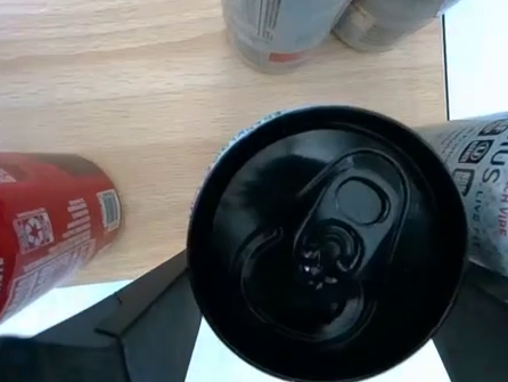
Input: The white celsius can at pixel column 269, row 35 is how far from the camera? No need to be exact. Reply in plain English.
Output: Maybe 148 millimeters.
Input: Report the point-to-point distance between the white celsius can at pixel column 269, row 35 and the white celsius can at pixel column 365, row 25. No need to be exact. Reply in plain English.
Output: 66 millimeters or so.
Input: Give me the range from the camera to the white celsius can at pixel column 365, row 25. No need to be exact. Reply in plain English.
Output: Somewhere near 187 millimeters.
